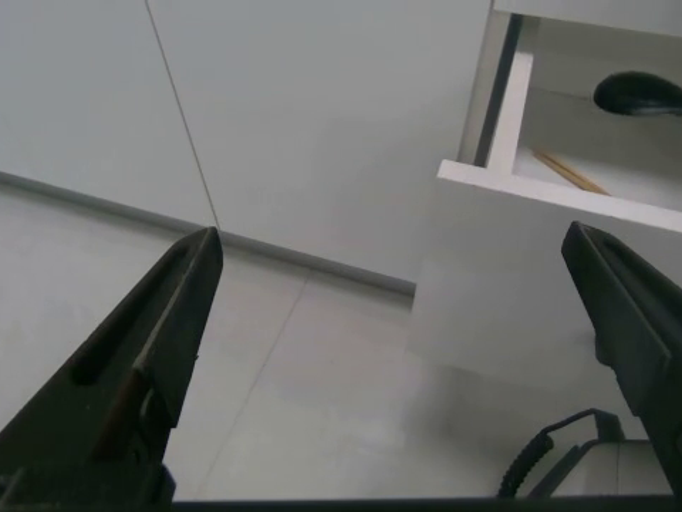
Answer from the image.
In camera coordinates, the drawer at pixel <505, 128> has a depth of 0.376 meters.
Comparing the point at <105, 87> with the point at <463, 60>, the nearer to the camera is the point at <463, 60>.
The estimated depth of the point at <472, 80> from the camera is 0.495 meters.
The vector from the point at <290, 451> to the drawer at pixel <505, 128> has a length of 0.563 meters.
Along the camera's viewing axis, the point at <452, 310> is 0.369 meters out.
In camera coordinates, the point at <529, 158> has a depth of 0.567 meters.
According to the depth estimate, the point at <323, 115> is 0.593 meters from the camera.
